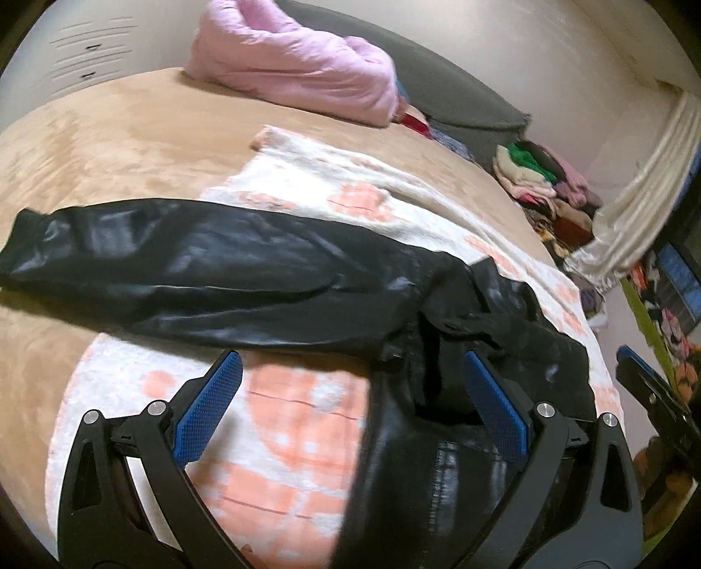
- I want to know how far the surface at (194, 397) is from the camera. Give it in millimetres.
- roughly 73 mm
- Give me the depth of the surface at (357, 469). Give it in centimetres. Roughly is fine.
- roughly 14 cm
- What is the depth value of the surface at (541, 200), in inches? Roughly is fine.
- roughly 54 in
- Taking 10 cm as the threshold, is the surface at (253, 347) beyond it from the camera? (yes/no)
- yes
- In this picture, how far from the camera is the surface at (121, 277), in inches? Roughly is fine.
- roughly 6 in
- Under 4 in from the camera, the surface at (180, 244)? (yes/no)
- no
